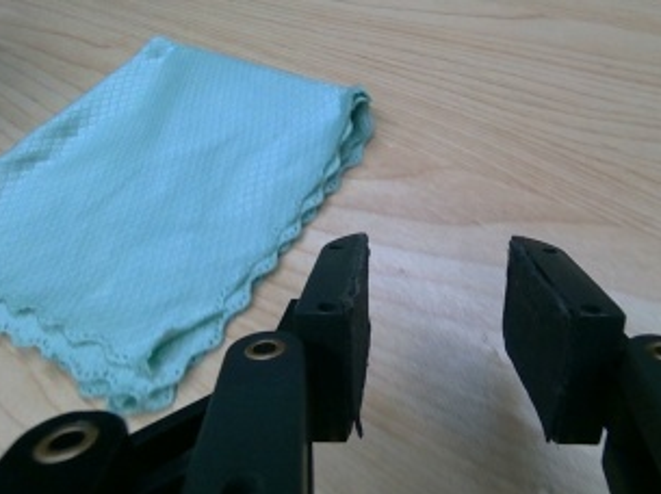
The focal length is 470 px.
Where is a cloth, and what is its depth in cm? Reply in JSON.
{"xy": [118, 228], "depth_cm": 16.3}
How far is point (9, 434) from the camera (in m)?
0.13
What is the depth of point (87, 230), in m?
0.16
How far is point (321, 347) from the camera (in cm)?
7.2
